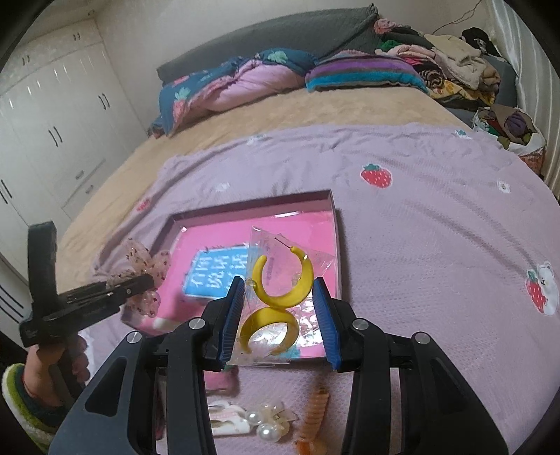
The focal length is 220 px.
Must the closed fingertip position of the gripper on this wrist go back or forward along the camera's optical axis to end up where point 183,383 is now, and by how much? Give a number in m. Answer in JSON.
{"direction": "back", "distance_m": 0.084}

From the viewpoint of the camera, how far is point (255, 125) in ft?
2.392

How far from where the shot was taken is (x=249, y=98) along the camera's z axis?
103.1 cm

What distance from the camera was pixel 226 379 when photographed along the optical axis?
172 mm

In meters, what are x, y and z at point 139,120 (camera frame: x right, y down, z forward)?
(-1.815, -1.433, 2.116)

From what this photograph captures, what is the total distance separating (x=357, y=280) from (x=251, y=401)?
0.594 ft

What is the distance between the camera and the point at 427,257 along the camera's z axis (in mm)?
218

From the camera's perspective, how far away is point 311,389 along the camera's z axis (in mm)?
166

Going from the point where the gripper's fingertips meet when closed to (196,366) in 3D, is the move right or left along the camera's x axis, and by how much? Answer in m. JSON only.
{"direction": "left", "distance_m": 0.027}

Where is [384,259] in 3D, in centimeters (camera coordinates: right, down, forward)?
(13.0, 3.6, 23.9)

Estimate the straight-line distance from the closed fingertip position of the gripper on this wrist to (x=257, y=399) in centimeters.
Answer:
14.6

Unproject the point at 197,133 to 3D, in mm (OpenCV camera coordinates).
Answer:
(-403, -480, 940)

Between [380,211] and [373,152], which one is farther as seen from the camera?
[373,152]

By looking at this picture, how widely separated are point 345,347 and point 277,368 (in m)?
0.160

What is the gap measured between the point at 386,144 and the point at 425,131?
0.155 m

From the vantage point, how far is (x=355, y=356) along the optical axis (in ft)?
0.204

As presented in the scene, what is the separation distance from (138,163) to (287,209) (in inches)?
43.24

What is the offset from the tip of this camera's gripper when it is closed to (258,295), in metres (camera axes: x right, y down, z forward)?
(-0.013, 0.004, -0.001)

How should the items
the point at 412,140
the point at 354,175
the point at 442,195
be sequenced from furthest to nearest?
the point at 412,140 > the point at 354,175 > the point at 442,195

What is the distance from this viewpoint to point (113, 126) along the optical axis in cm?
176.2

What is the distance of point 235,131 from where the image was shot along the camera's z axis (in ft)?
2.445

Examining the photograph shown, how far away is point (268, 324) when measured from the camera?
0.413 feet

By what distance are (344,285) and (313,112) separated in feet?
2.117

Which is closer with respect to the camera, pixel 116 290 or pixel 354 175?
pixel 116 290

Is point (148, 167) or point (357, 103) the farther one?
point (148, 167)

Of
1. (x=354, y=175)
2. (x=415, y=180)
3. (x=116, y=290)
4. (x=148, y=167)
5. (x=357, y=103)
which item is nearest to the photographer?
(x=116, y=290)

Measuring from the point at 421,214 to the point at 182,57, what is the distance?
234.2cm
